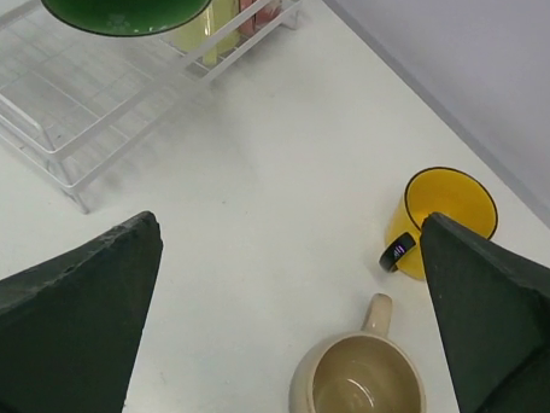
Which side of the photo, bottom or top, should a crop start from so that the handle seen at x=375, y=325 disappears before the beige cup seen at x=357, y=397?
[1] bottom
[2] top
2
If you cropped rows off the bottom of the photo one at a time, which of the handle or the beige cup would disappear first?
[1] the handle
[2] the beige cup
2
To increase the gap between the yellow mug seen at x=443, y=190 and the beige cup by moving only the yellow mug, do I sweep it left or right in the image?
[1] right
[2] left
1
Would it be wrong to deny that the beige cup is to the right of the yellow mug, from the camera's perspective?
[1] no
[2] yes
1
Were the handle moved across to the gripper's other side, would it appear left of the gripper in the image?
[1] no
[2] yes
2
